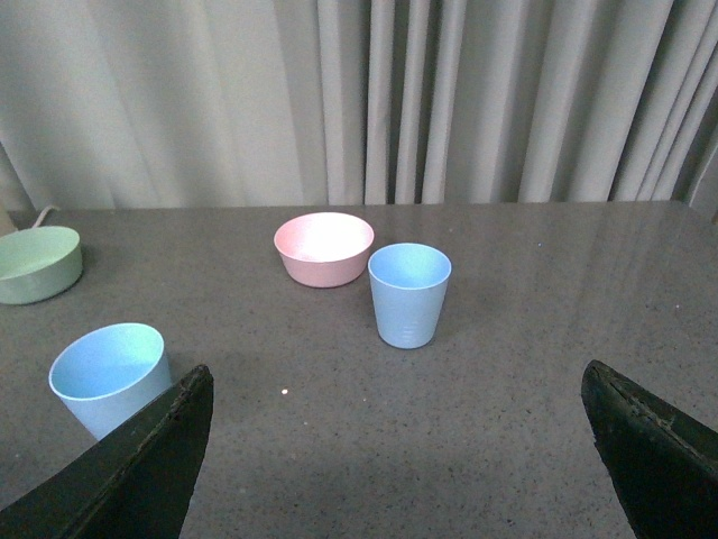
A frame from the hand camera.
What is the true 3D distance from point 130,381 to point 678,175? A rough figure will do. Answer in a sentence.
The distance from point 130,381 to point 678,175 is 799 mm.
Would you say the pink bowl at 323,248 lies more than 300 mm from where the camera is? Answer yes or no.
Yes.
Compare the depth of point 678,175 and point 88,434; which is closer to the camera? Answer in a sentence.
Weighing point 678,175 against point 88,434 for camera distance, the nearer is point 88,434.
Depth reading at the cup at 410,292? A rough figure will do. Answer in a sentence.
The cup at 410,292 appears at a camera distance of 387 mm.
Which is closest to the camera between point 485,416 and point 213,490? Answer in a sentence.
Of point 213,490 and point 485,416, the one nearer the lens is point 213,490.
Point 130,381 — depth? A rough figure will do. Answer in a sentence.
The distance between the lens and point 130,381 is 378 mm.
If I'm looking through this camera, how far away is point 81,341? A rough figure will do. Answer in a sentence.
The picture puts point 81,341 at a depth of 341 mm.
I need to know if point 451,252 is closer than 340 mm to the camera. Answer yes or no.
No.
